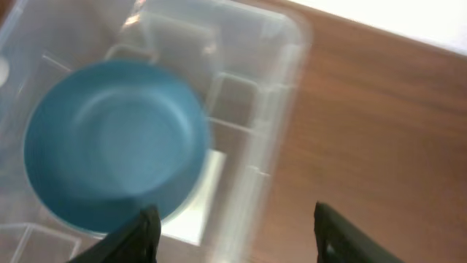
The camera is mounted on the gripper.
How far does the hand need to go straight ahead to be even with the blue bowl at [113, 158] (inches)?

7.5 inches

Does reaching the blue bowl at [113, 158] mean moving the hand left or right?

Left

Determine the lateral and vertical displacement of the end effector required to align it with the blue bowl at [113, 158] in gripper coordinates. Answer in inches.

6.1 inches to the left, then 3.5 inches down

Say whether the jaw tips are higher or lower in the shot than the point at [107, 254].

Higher

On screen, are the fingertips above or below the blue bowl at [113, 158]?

Below

